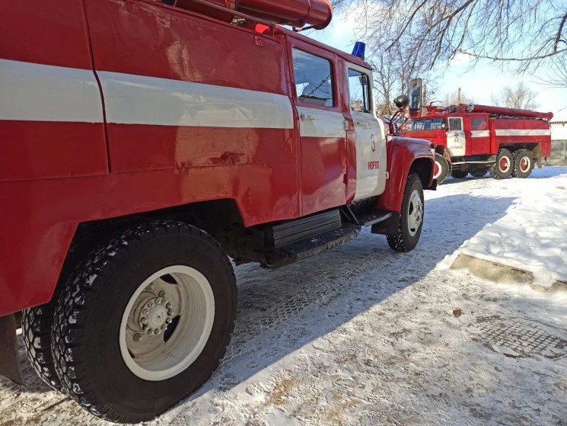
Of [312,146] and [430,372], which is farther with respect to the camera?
[312,146]

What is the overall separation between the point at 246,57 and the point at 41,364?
2.26m

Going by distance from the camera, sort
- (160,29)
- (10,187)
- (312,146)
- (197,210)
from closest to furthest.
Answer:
(10,187)
(160,29)
(197,210)
(312,146)

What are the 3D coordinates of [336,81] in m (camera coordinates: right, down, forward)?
(0.57, -1.39, 4.08)

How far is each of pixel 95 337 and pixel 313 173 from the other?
2.18m

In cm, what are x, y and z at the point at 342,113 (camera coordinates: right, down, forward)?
(62, -104, 403)

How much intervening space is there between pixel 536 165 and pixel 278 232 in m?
17.5

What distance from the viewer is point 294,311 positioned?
3467 mm

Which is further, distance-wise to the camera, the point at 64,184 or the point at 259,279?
the point at 259,279

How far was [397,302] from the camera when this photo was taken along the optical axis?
11.9 feet

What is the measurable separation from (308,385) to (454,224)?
18.6 ft

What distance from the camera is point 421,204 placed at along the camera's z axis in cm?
569

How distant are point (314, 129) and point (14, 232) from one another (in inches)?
96.0

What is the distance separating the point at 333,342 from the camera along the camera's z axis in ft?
9.49

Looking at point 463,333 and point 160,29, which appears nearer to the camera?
point 160,29

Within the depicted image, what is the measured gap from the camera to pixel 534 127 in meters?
16.2

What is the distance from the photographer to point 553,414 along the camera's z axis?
81.6 inches

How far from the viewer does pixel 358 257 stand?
5.15 m

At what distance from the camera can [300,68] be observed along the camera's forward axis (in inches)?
139

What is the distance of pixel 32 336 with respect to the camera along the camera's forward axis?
199 cm

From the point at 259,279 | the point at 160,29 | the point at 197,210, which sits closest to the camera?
the point at 160,29

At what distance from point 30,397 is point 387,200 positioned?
4174 millimetres

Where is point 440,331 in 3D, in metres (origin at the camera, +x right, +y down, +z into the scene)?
(1.24, 0.93, 3.04)
